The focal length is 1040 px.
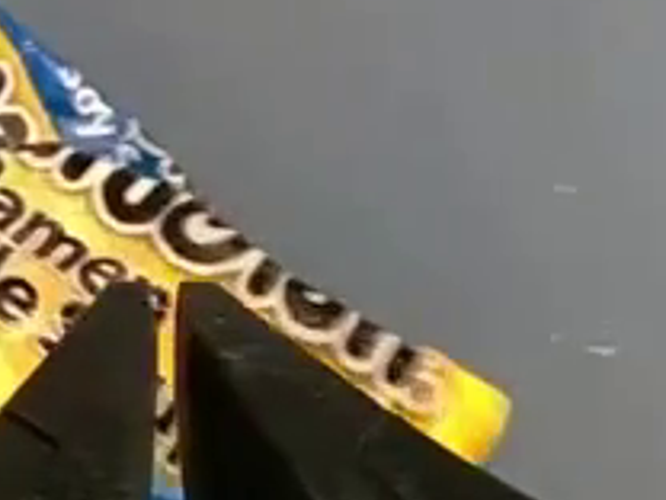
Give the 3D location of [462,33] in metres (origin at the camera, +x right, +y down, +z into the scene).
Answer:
(0.021, -0.037, 0.186)

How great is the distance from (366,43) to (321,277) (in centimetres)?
4.3

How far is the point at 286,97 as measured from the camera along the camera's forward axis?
17.6cm

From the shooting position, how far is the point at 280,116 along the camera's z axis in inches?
6.86

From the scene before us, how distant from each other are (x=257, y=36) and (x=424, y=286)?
0.163 feet

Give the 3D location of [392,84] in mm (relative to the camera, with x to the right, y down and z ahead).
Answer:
(9, -28, 180)

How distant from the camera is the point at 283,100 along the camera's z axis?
176 mm

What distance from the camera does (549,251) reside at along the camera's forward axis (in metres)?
0.18

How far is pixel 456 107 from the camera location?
0.595ft

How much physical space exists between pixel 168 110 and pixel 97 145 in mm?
44

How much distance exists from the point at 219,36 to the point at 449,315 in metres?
0.06

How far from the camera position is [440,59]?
0.603ft

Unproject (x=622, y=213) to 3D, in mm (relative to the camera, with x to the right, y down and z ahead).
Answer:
(44, -6, 180)

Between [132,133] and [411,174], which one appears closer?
[132,133]

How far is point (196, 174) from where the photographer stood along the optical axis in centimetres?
16.8

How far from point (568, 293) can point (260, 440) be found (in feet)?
0.35

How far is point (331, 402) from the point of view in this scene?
8.1cm

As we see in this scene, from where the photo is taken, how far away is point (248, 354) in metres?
0.09

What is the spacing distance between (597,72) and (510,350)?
52 mm
